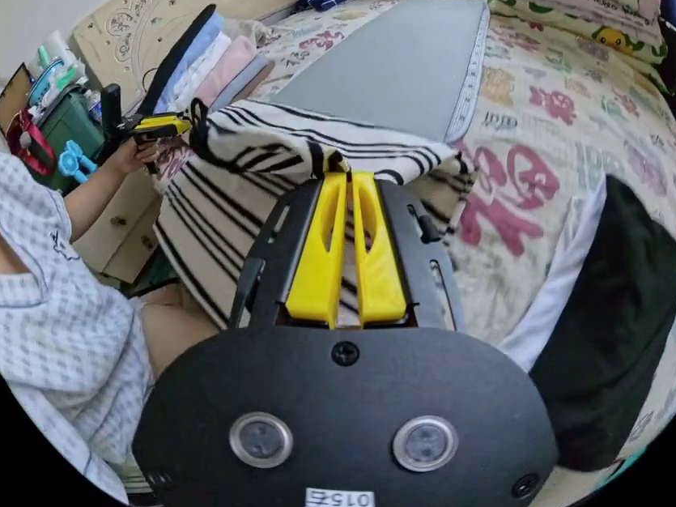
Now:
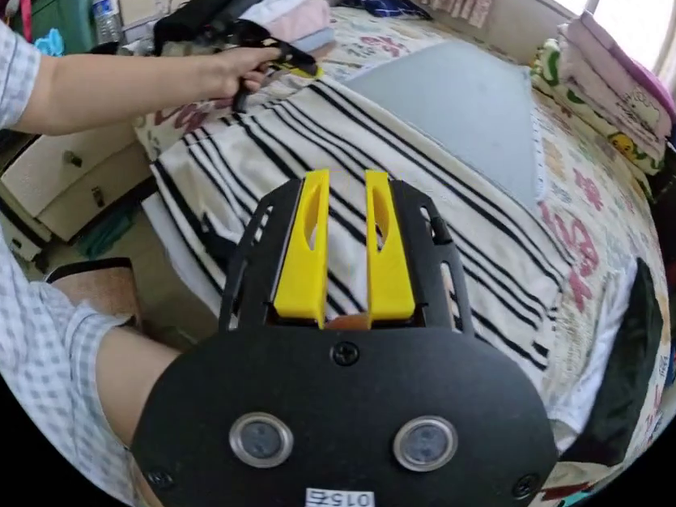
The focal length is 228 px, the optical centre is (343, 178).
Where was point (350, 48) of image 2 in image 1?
[288, 60]
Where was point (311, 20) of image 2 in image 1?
[238, 60]
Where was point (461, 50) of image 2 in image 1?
[407, 9]
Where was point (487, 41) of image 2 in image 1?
out of view
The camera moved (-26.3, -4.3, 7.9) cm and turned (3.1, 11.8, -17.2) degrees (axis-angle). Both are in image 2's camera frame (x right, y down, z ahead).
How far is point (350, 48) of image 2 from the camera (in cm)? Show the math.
Match in image 1: (288, 60)
Lens distortion: too large to triangulate
Depth ≈ 70.5 cm
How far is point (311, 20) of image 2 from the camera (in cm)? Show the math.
Match in image 1: (238, 60)
Lens distortion: too large to triangulate
Depth ≈ 51.6 cm
